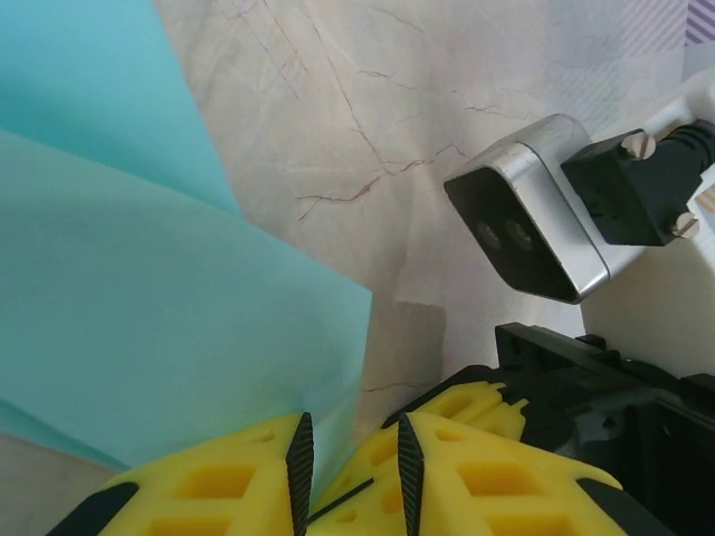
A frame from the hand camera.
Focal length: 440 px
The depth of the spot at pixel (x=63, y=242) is 2.6 inches.
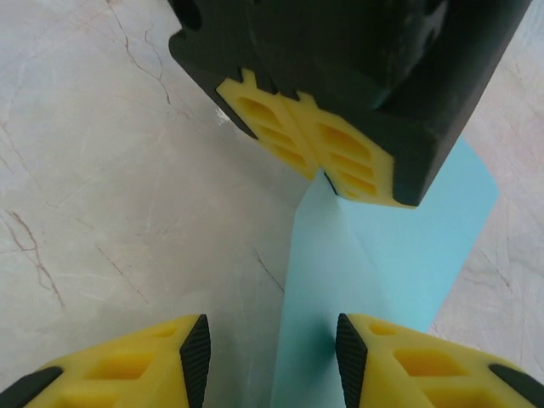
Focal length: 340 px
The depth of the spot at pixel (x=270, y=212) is 5.3 inches.
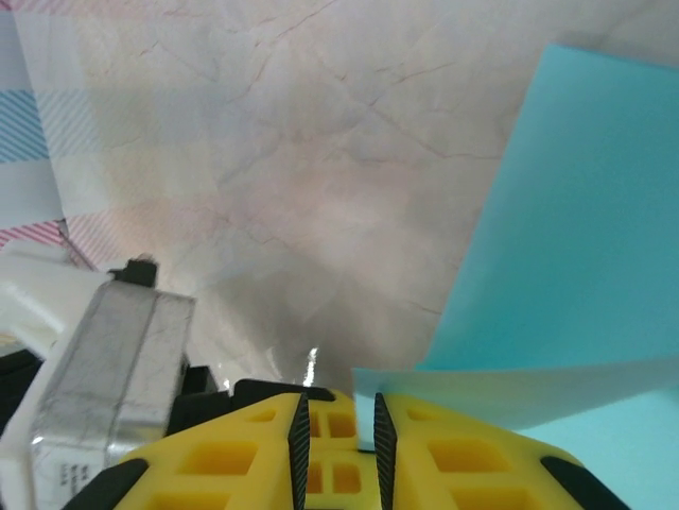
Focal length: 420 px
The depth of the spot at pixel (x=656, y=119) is 3.2 inches.
